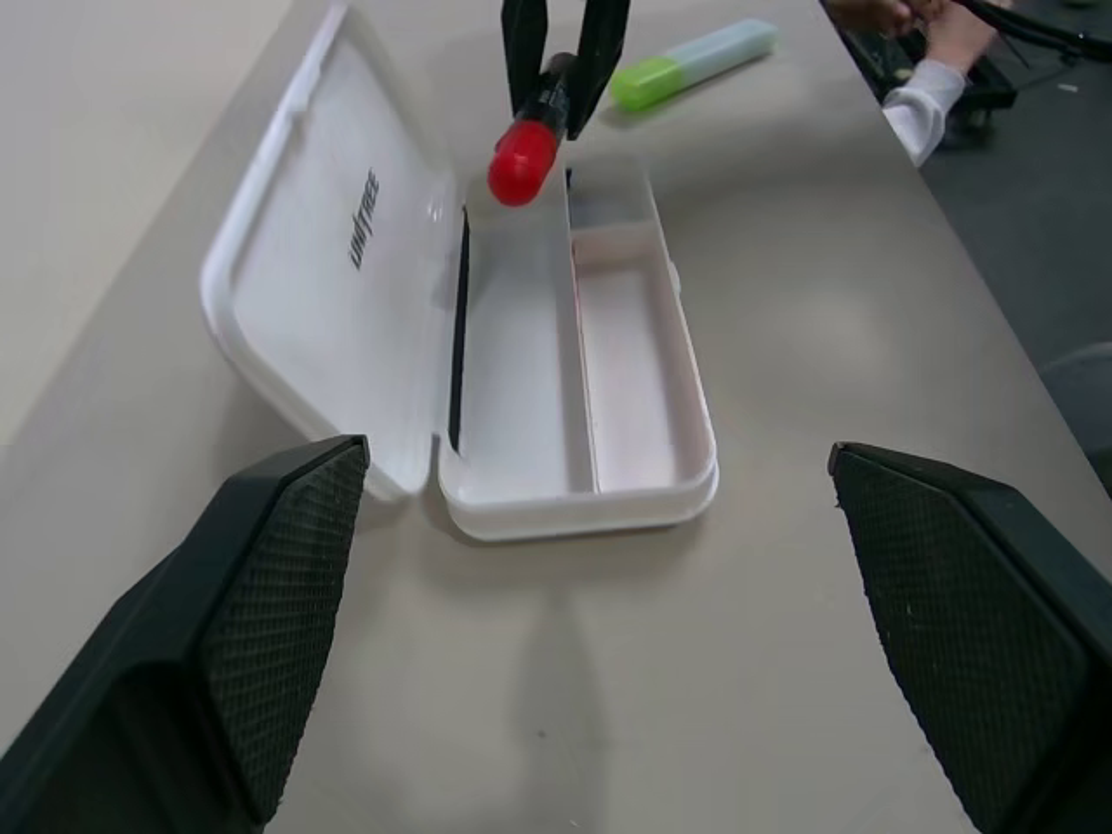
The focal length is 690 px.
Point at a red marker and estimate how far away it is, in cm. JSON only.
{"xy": [527, 148], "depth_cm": 21.3}
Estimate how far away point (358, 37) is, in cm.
24.0
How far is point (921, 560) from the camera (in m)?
0.079
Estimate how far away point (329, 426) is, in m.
0.166
